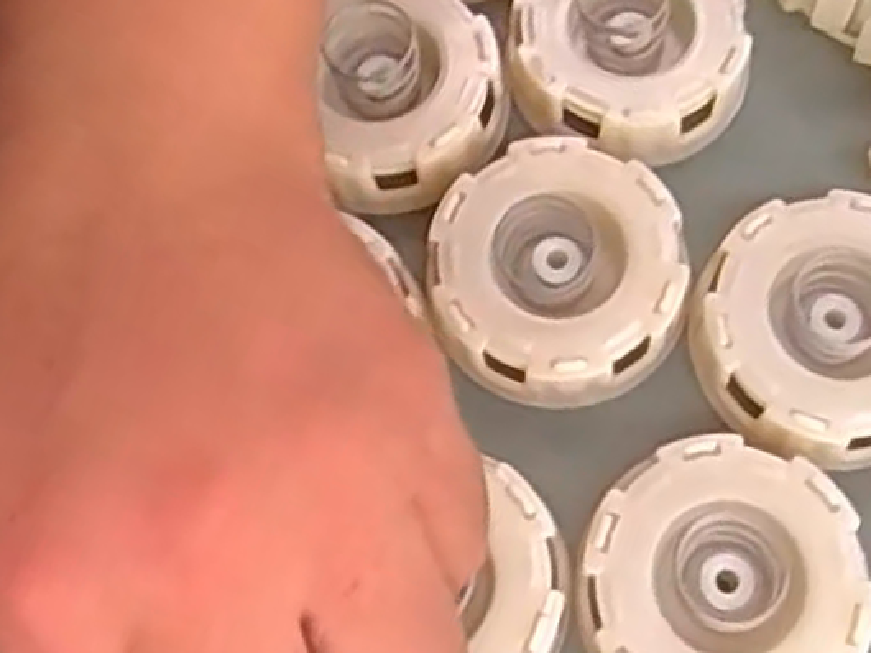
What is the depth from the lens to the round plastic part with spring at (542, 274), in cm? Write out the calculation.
Opposite edges: (558, 136), (558, 410)
Actual size parallel to the image plane ≈ 6.6 cm
Apparent size = 410 - 136 = 274 px
Focal length ≈ 1190 px
Depth = focal length · actual size / apparent size = 1190 · 6.6 / 274 = 28.7 cm
